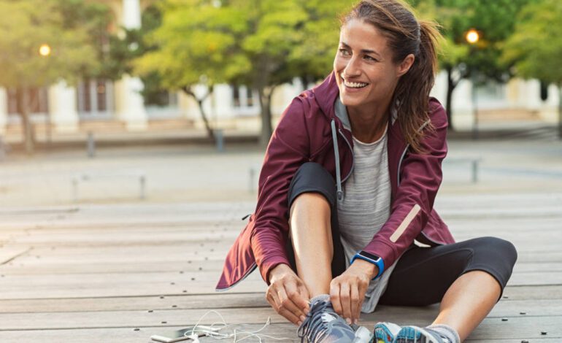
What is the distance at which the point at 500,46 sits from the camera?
26.5m

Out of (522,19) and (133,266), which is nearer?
(133,266)

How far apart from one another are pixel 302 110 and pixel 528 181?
442 inches

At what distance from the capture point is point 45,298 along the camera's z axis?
4004 mm

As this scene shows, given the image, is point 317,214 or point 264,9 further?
point 264,9

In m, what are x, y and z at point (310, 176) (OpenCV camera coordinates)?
(0.11, 0.02, 3.26)

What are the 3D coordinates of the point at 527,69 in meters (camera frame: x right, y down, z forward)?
(7.13, -2.95, 24.98)

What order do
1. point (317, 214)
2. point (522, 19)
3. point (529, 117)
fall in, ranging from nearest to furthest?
point (317, 214) < point (522, 19) < point (529, 117)

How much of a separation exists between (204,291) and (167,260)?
3.11 feet

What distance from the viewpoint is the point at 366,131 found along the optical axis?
3416mm

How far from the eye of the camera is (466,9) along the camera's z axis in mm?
29703

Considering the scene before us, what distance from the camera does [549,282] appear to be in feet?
13.7

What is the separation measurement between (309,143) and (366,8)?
57cm

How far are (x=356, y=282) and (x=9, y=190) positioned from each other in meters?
12.9

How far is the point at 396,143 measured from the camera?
340 centimetres

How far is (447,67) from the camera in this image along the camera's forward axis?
32156 millimetres

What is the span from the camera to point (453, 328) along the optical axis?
9.45 feet

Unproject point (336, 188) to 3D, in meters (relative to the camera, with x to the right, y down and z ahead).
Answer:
(0.21, 0.07, 3.37)

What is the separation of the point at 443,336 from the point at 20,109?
94.3ft

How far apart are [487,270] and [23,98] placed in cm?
2519

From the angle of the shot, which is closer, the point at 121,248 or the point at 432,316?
the point at 432,316

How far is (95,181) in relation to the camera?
16172 mm

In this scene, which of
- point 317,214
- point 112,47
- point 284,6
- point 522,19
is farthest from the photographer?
point 112,47
